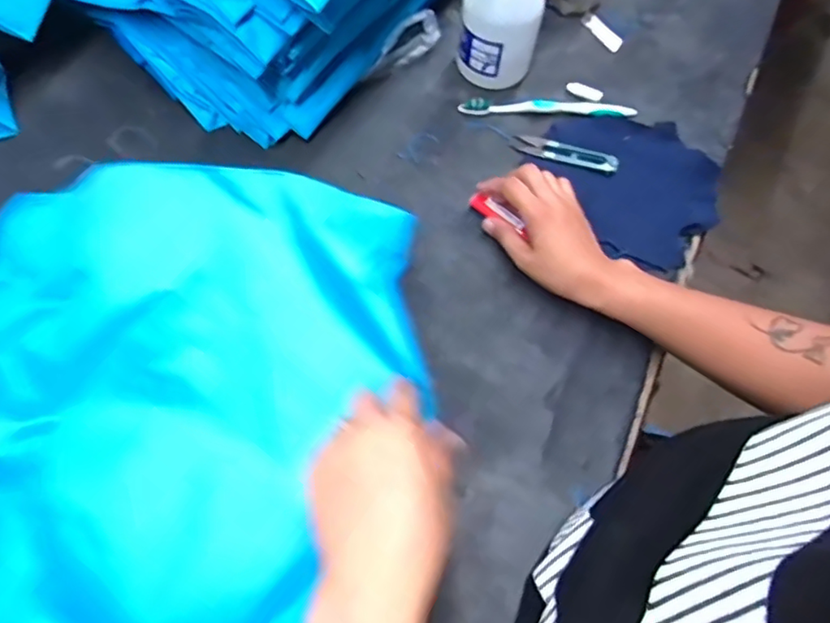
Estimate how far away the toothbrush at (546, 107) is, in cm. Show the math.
Edges: (456, 109), (636, 110)
True size across the line of sight ≈ 18.6 cm
Size in pixels = √((636 − 456)² + (110 − 109)²) = 180 px
Focal length ≈ 580 px
Depth = focal length × true size ÷ size in pixels = 580 × 18.6 ÷ 180 = 59.9 cm
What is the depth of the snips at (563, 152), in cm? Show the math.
Edges: (510, 141), (618, 166)
True size across the line of sight ≈ 11.0 cm
Size in pixels = √((618 − 510)² + (166 − 141)²) = 111 px
Depth = focal length × true size ÷ size in pixels = 580 × 11.0 ÷ 111 = 57.5 cm
